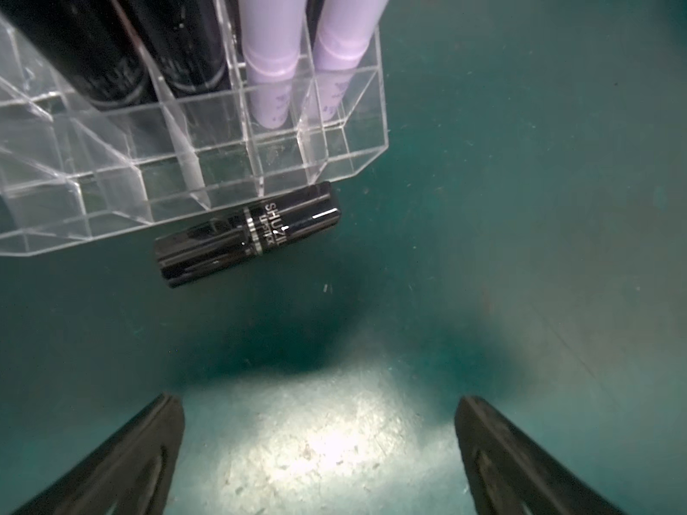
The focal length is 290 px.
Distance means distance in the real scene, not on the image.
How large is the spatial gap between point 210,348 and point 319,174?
0.288ft

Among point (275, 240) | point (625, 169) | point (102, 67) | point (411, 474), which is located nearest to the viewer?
point (102, 67)

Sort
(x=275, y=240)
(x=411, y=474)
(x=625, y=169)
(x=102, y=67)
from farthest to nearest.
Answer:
(x=625, y=169)
(x=411, y=474)
(x=275, y=240)
(x=102, y=67)

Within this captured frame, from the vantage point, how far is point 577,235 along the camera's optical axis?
179 mm

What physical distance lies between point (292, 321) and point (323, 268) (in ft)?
0.089

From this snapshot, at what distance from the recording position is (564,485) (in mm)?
66

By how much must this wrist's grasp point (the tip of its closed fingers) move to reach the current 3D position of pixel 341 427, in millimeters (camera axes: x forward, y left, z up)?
(42, -6, -27)

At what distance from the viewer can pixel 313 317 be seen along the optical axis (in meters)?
0.135

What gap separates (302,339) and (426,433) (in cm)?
7.8

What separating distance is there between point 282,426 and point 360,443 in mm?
38

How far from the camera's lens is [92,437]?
0.111m

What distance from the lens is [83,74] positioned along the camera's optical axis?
6.1 cm

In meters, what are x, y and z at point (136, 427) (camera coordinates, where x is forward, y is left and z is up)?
(0.074, 0.056, -0.043)

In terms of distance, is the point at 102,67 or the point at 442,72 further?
the point at 442,72

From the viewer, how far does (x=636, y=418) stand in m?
0.188

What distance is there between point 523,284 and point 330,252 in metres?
0.110

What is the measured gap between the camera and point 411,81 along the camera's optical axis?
0.498ft

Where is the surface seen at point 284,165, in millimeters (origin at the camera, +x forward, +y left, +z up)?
(131, 28, 40)

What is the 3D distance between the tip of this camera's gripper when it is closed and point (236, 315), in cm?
5.5

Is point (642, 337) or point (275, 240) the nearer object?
point (275, 240)

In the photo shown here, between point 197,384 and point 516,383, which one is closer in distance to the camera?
point 197,384

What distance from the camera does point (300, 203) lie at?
0.401 ft

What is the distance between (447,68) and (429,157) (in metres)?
0.048

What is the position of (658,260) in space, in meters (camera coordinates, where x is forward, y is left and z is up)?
(0.196, -0.193, -0.001)

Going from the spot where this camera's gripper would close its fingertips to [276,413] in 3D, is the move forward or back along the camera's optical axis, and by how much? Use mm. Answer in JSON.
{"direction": "forward", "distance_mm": 34}

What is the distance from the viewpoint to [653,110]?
7.77 inches

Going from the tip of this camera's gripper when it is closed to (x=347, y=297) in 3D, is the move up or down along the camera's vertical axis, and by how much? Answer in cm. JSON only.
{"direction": "up", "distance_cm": 3.0}
